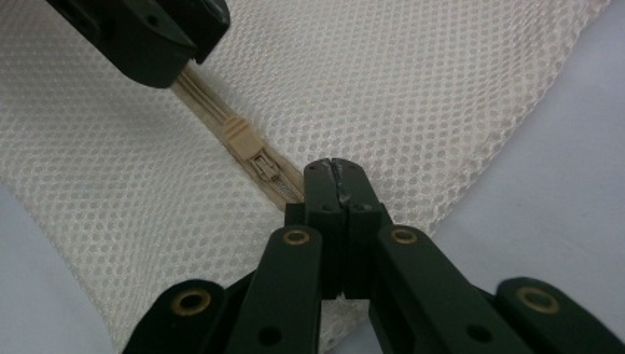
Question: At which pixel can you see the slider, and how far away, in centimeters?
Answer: x=241, y=136, 11 centimeters

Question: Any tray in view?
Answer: No.

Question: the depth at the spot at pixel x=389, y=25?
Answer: 14 centimeters.

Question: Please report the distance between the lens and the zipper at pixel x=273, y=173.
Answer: 10 centimeters.

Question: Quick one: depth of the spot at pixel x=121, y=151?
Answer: 11 centimeters.

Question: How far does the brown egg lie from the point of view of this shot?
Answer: Not in the image.

